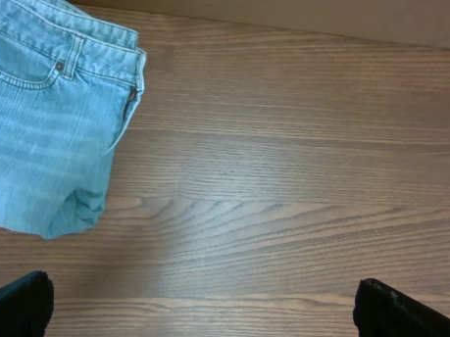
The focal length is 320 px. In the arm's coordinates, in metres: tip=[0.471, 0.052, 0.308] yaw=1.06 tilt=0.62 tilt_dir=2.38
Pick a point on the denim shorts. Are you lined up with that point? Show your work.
Denim shorts: pixel (3, 167)
Going straight down, the gripper lands at: (161, 238)
Offset right in the image: about -0.172 m
Offset up in the image: about 0.077 m
Image right, in the arm's axes = (cos(yaw), sin(yaw)) = (cos(1.06), sin(1.06)) = (0.489, 0.872)
Image up, in the arm's axes = (-sin(yaw), cos(yaw)) = (-0.872, 0.489)
Move = offset right * image right + offset up * image up = -0.172 * (0.489, 0.872) + 0.077 * (-0.872, 0.489) = (-0.151, -0.112) m
Target = tip + move = (0.471, 0.052) + (-0.151, -0.112) = (0.320, -0.060) m
Distance to move = sqrt((-0.151)^2 + (-0.112)^2) = 0.188 m
Lined up (within 0.02 m)? 0.188 >= 0.02, so no
